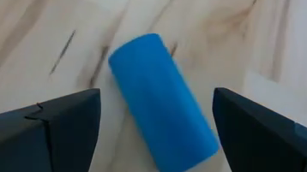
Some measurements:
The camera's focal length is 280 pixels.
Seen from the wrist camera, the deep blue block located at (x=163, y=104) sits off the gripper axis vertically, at 0.3 inches down.
